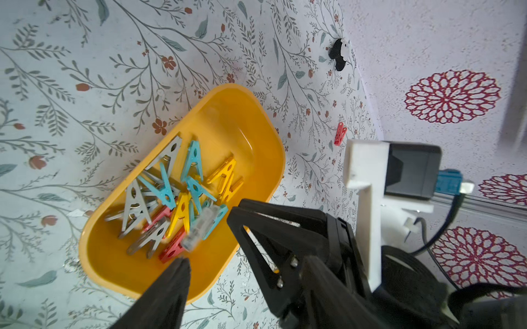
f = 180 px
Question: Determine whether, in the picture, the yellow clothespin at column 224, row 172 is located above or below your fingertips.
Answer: above

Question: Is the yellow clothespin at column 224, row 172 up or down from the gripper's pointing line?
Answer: down

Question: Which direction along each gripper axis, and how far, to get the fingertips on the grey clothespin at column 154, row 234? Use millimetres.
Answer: left: 118, down: 90 and forward: 104

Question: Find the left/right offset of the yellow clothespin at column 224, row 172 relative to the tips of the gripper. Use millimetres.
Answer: left: 41

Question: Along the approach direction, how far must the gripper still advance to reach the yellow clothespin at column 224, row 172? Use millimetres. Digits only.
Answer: 185

